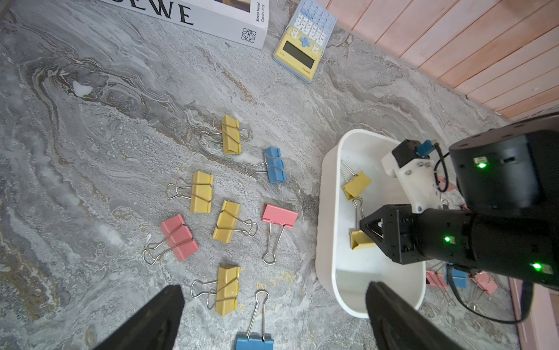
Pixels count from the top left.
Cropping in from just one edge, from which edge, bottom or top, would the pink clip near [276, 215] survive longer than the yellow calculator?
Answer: top
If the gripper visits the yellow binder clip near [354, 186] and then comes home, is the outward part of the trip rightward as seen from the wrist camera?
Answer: yes
